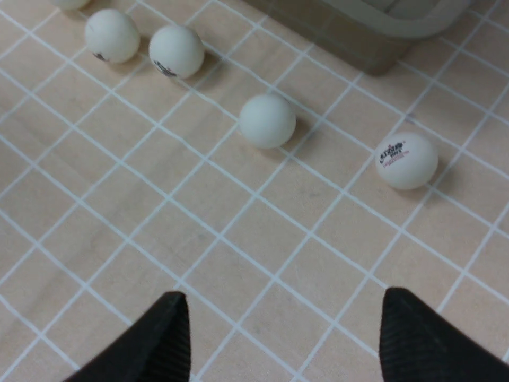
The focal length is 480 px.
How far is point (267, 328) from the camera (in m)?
0.306
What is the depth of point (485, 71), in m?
0.377
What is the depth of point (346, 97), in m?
0.371
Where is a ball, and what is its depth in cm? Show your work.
Pixel: (405, 157)
Edge pixels: (385, 139), (427, 181)
Apparent size = sqrt((427 - 385)^2 + (181 - 139)^2) = 59 px
Physical size ≈ 3.9 cm
Depth = focal length * physical size / apparent size = 480 * 3.9 / 59 = 31.7 cm
